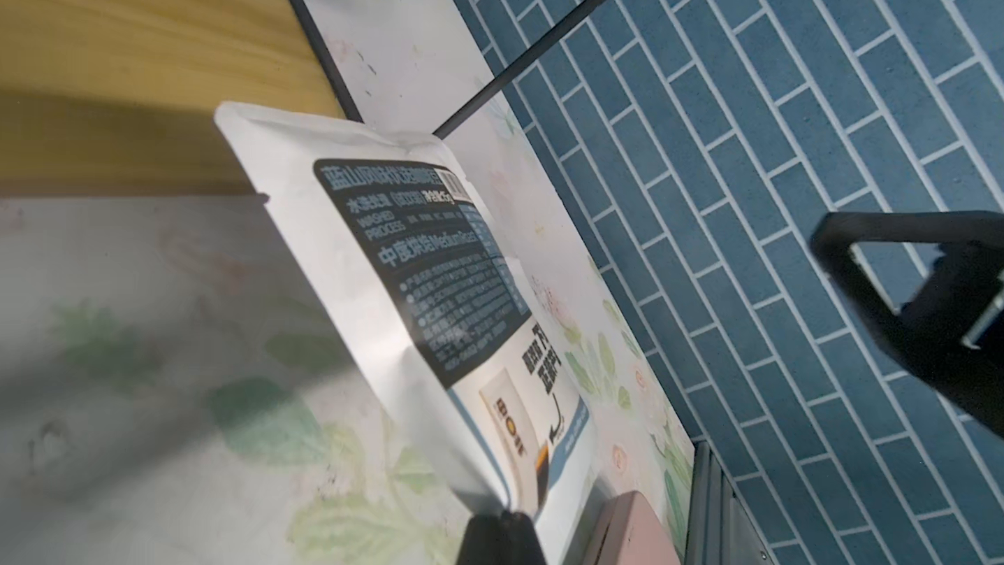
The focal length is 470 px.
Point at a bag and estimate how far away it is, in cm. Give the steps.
Position in the image: (375, 210)
Opposite edges: (322, 117), (568, 539)
Apparent size = sqrt((568 - 322)**2 + (539 - 117)**2) = 488 px
Real size ~ 11.7 cm
Distance from the camera = focal length * real size / apparent size = 470 * 11.7 / 488 = 11.3 cm
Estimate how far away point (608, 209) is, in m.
0.637
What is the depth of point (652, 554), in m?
0.319
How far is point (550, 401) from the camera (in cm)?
12.9
